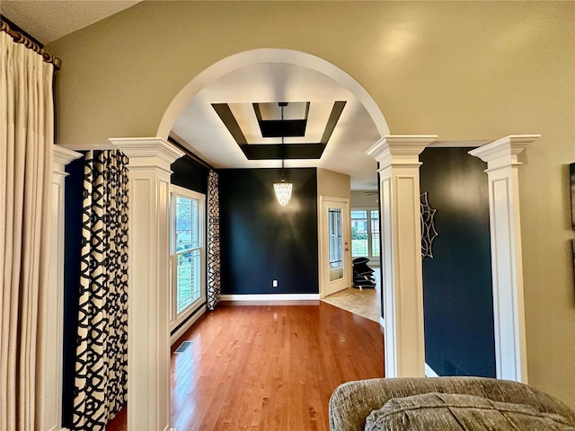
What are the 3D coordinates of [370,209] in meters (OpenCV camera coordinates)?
(3.22, -0.23, 10.38)

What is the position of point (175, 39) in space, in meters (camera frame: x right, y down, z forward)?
(-0.68, -1.06, 1.62)

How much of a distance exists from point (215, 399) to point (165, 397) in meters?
0.93

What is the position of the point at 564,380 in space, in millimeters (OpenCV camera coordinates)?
(1545, 919, 1494)

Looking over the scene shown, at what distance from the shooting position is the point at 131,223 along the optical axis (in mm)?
1586

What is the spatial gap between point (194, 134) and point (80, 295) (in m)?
2.33

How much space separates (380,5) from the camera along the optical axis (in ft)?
5.27

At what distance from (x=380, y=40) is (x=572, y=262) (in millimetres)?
1699

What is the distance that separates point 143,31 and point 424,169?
2467mm

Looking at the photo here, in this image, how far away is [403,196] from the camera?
1543 mm

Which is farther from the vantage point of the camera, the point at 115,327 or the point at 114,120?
the point at 115,327

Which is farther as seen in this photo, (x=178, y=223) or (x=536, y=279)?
(x=178, y=223)

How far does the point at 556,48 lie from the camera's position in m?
1.59

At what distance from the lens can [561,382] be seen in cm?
149

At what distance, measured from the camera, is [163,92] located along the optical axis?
63.6 inches

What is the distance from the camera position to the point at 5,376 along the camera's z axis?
4.07 ft

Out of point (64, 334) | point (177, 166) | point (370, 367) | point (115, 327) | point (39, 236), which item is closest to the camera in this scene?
point (39, 236)

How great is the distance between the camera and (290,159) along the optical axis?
16.3ft

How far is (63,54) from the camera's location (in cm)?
162

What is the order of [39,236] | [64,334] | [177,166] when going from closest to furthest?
1. [39,236]
2. [64,334]
3. [177,166]

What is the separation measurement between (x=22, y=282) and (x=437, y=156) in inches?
119

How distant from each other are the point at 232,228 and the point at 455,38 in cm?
479

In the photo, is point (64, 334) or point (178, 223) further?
point (178, 223)
